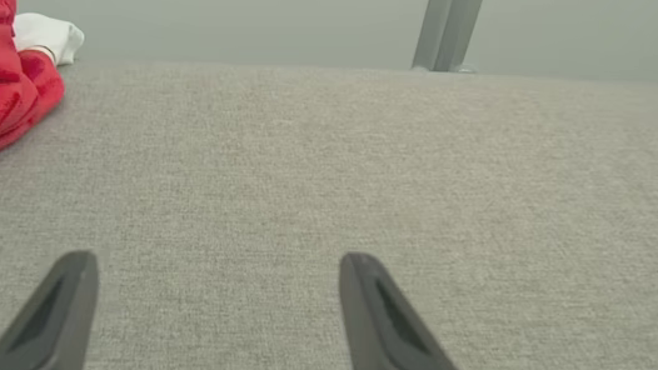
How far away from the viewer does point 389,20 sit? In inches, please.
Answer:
About 30.3 inches
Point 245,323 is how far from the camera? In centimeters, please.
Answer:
About 21.0 centimeters
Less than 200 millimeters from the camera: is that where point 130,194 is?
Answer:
No
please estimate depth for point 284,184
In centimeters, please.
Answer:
About 28.4 centimeters
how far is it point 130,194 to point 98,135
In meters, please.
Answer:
About 0.058 meters
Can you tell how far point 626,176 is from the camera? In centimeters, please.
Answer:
About 33.8 centimeters
